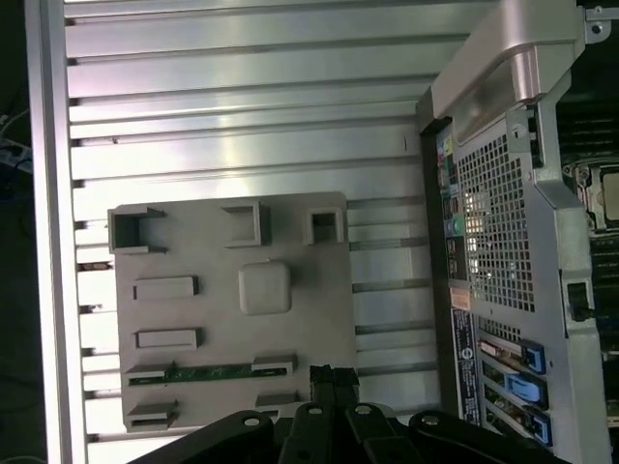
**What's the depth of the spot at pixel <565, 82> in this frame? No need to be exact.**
About 0.22 m

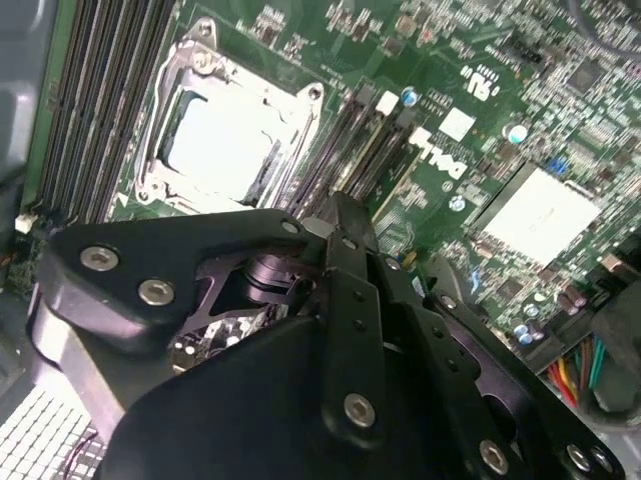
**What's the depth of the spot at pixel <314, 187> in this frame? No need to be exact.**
About 0.21 m

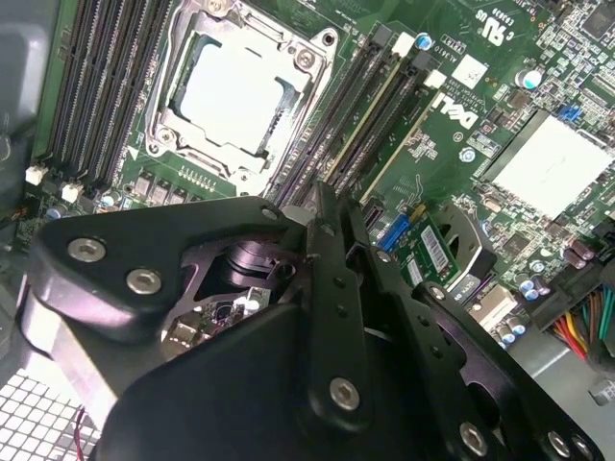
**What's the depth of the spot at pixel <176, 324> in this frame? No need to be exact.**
About 0.25 m

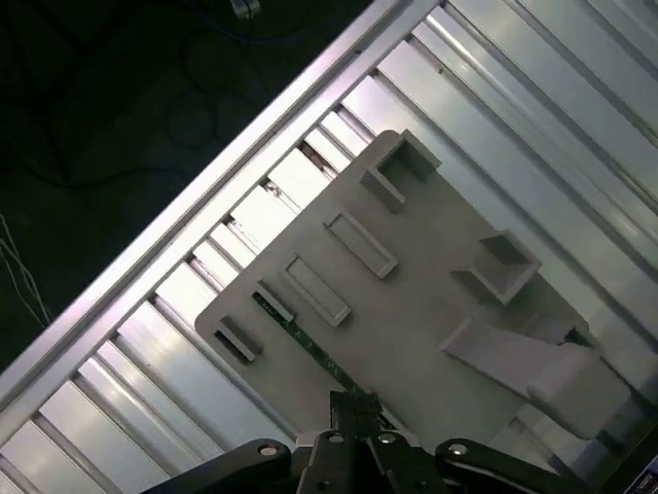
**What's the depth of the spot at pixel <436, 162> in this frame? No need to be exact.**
About 0.27 m

